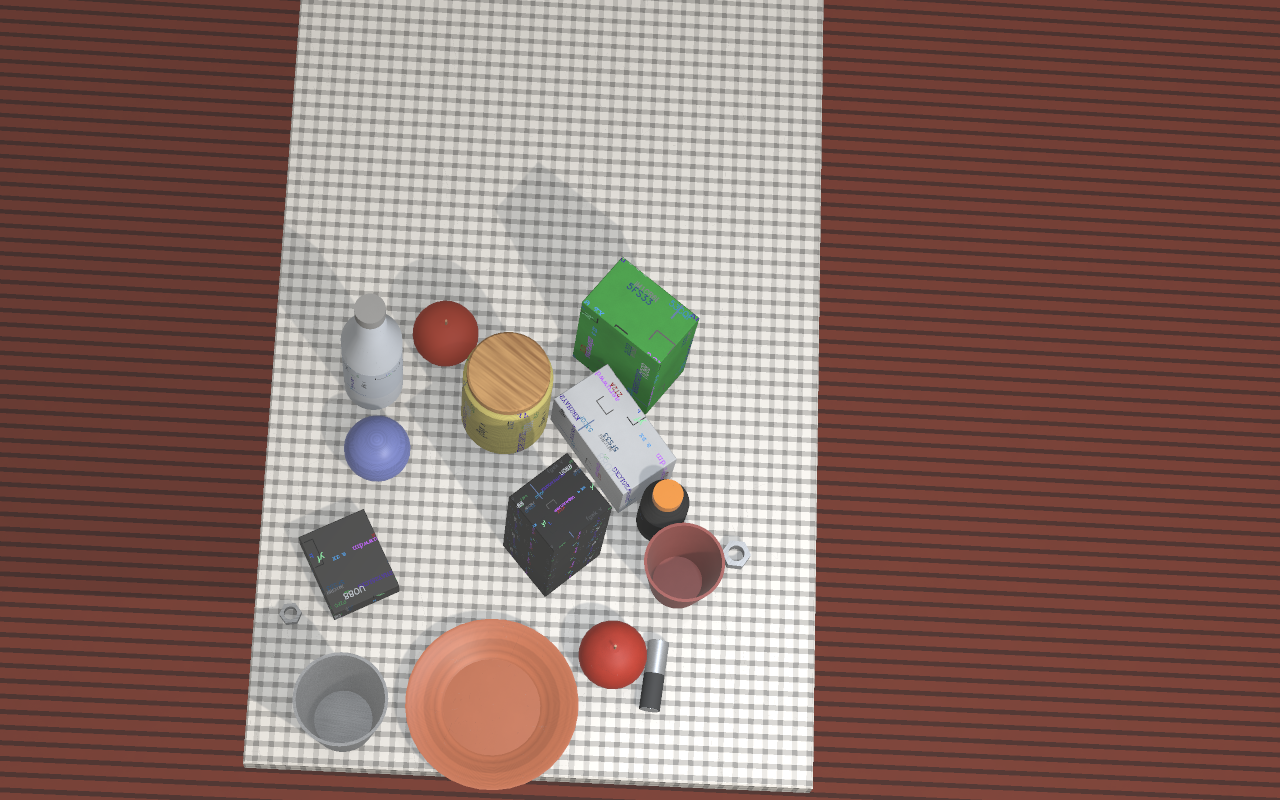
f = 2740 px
The actual distance between the spot at pixel 542,237 and the box at 556,524 is close to forty-one centimetres.
Relative to the camera, the cup at 683,564 sits at a depth of two hundred seventy-eight centimetres.
The distance from the camera to the box at 556,524 is two hundred fifty-nine centimetres.
The distance of the plate at 491,704 from the cup at 683,564 is about twenty-four centimetres.
The camera sees the spot at pixel 370,700 at a depth of two hundred sixty-nine centimetres.
Between the spot at pixel 842,87 and the plate at 491,704, the nearer to the camera turns out to be the plate at 491,704.
